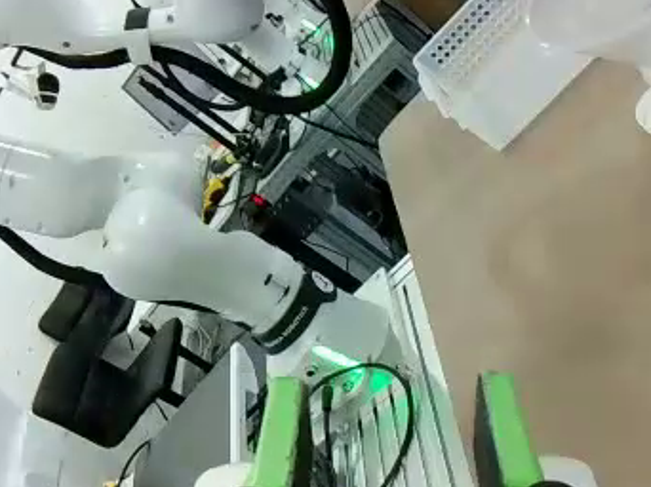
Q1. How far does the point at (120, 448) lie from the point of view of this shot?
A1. Roughly 2.29 m.

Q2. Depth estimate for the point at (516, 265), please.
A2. Roughly 0.56 m.

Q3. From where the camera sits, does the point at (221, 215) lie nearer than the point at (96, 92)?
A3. Yes.

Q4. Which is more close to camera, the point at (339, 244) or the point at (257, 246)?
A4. The point at (257, 246).

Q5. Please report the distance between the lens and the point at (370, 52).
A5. Roughly 1.86 m.

